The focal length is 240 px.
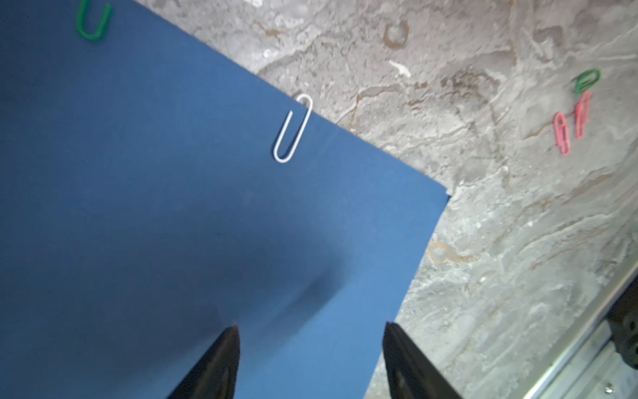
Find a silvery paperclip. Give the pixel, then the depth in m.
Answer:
(293,129), 0.098 m

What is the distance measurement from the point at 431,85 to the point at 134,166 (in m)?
0.131

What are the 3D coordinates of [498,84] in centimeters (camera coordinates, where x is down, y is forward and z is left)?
(-5.8, 13.1, -9.7)

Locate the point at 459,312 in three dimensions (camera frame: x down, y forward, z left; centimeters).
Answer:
(6.5, 14.9, -8.6)

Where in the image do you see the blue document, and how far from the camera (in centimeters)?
[162, 205], 8.6 centimeters

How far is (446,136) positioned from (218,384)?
138 mm

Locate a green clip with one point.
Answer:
(587, 81)

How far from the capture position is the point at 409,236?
0.126 m

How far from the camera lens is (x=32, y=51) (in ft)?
0.225

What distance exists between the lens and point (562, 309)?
0.617 feet

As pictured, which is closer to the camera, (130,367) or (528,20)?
(130,367)

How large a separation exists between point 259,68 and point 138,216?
0.223 ft

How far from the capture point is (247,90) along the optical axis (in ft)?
0.294

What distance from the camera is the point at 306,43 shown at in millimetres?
94

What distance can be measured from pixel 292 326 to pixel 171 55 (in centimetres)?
11.4

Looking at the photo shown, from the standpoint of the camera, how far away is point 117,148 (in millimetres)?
79

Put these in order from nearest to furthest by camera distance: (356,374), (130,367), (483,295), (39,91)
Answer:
1. (39,91)
2. (130,367)
3. (356,374)
4. (483,295)

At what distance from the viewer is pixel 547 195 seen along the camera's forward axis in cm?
15.9

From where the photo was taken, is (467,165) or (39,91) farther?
(467,165)

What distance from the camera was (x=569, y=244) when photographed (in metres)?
0.177
